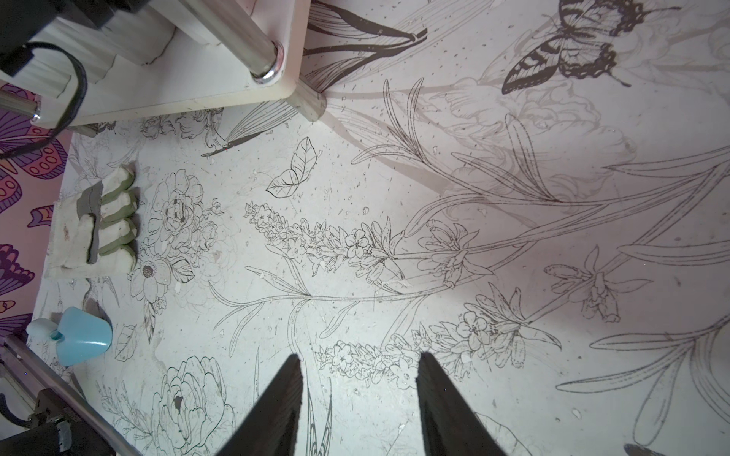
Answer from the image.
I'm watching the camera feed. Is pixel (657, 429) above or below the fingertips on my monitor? below
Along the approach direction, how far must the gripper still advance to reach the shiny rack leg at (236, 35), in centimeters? 12.5
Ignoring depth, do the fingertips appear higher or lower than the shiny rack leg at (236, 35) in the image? lower
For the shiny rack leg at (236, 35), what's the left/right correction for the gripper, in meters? left by 0.076
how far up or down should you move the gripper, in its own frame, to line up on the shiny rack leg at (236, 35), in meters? up by 0.114
